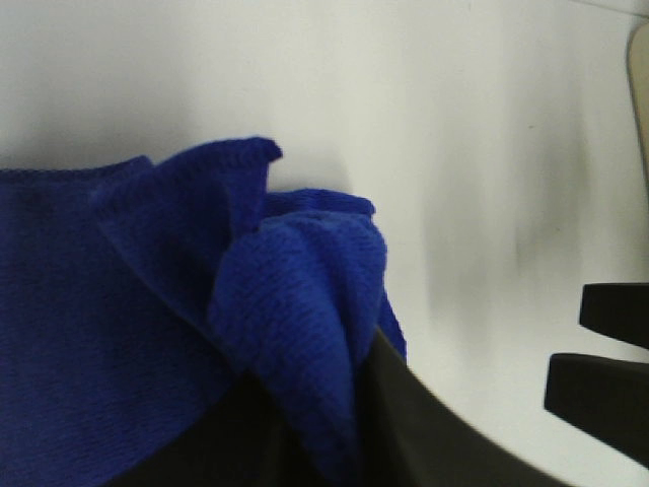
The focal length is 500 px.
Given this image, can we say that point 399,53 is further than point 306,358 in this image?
Yes

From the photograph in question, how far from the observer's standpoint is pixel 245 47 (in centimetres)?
21.4

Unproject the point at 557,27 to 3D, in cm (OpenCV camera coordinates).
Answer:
(15.2, -12.5, 32.7)

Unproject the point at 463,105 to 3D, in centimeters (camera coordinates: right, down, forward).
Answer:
(7.9, -6.5, 28.1)

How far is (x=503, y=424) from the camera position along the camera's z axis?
0.948 feet

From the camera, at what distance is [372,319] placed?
4.02 inches

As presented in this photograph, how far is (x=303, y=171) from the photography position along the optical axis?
8.91 inches

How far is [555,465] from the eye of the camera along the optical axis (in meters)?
0.31

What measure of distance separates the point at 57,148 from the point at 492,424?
258 mm

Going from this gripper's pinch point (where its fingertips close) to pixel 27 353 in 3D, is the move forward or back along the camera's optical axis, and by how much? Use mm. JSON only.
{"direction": "forward", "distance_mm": 26}

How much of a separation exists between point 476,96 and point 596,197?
129 mm

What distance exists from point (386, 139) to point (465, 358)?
0.13 meters

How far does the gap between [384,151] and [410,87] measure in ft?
0.13

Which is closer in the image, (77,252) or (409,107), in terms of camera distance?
(77,252)

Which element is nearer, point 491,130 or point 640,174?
point 491,130

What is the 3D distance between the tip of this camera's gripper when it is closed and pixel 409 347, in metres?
0.14

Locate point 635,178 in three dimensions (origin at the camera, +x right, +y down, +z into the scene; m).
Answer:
(0.230, -0.032, 0.372)

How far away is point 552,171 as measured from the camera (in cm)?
32.1

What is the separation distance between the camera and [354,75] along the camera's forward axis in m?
0.24

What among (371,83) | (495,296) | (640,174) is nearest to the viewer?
(371,83)

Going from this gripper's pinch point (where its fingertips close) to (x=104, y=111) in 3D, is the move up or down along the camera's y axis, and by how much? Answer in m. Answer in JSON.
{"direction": "up", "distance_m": 0.072}

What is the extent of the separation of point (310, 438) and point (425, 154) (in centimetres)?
20.7

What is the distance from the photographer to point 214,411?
0.256 feet

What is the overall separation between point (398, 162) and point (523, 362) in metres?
0.15

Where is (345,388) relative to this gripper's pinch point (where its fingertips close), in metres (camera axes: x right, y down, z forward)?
(0.004, -0.005, -0.040)

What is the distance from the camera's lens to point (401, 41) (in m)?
0.26

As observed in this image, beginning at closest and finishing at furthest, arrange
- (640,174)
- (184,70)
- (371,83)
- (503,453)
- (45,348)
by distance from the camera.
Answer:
1. (503,453)
2. (45,348)
3. (184,70)
4. (371,83)
5. (640,174)
